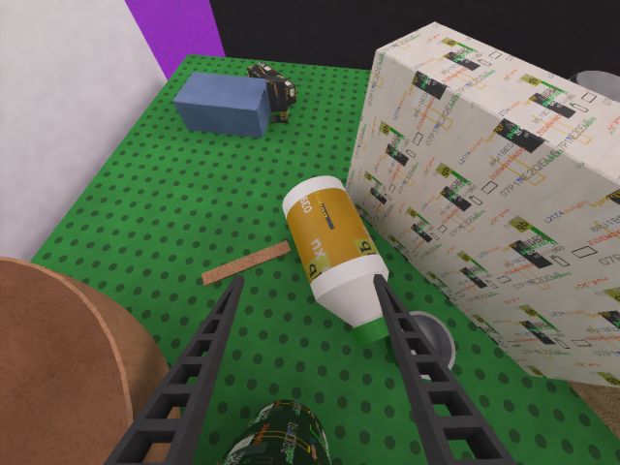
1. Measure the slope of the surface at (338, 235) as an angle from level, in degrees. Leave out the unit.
3
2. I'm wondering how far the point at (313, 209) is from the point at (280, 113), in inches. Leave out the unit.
8.1
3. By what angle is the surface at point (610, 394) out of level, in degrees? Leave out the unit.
90
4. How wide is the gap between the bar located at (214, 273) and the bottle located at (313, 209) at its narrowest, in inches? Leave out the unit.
0.6
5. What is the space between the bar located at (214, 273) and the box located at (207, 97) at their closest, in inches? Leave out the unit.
6.6
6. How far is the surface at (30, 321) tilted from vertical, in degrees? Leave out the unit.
30
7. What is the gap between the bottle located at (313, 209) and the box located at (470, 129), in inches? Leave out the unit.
0.4
